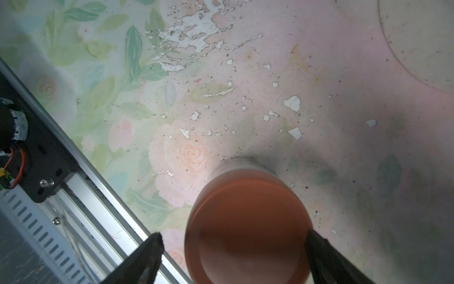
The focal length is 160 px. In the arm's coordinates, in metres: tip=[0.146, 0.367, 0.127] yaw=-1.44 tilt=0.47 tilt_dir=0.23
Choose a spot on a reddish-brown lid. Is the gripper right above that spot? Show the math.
Reddish-brown lid: pixel (249, 224)
Spot straight below the gripper: (230, 238)
Gap right in the image: about 0.011 m
Gap up in the image: about 0.009 m
Image right, in the arm's axes = (cos(yaw), sin(yaw)) = (cos(-1.44), sin(-1.44)) = (0.130, -0.991)
Image up, in the arm's axes = (-sin(yaw), cos(yaw)) = (0.991, 0.130)
Move = gap right * image right + gap up * image up = 0.011 * (0.130, -0.991) + 0.009 * (0.991, 0.130) = (0.010, -0.010) m
New position = tip + move = (0.146, 0.367) + (0.010, -0.010) = (0.156, 0.357) m
Distance to move = sqrt(0.010^2 + (-0.010)^2) = 0.014 m
Lined up (within 0.02 m)? 0.014 < 0.02, so yes
